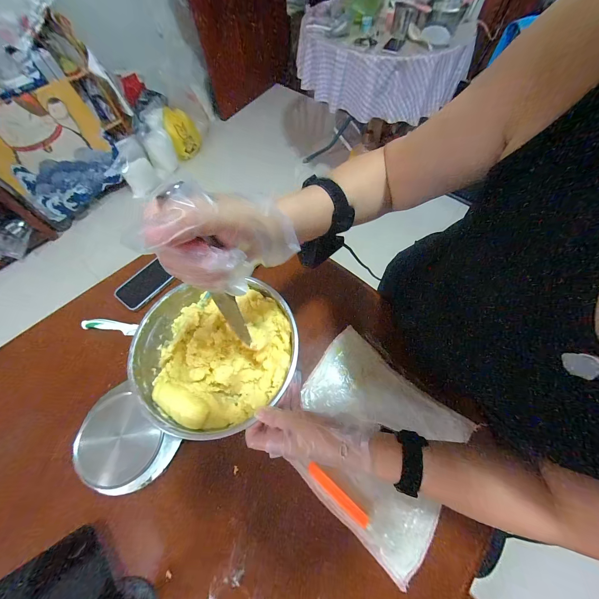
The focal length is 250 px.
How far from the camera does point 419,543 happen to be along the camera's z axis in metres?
0.359

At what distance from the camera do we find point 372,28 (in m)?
1.084

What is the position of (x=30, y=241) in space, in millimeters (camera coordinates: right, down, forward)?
(-1575, -339, 1477)

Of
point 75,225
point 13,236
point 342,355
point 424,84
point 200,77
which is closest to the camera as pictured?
point 342,355

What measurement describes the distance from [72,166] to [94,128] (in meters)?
0.257

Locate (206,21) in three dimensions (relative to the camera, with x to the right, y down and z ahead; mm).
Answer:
(-554, -1661, 1506)

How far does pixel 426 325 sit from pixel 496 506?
262 millimetres

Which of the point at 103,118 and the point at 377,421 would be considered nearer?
the point at 377,421

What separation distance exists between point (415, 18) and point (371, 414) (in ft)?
5.111

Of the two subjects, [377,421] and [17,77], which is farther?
[17,77]

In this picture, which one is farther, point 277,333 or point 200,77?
point 200,77

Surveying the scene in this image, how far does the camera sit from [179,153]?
1818 millimetres

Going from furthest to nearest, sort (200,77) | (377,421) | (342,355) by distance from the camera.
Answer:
(200,77)
(342,355)
(377,421)

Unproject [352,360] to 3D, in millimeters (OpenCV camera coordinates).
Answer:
(102, 119, 487)

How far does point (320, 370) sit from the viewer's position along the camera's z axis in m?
0.480

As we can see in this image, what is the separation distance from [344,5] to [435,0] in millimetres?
434

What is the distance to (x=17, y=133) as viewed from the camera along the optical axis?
4.118 feet

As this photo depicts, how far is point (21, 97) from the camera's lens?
1.201 metres

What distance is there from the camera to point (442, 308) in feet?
1.441

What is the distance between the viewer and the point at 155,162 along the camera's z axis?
1.713 metres

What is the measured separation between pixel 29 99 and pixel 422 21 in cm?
184.8

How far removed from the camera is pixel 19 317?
59.36 inches

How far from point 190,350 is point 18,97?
1.754 metres
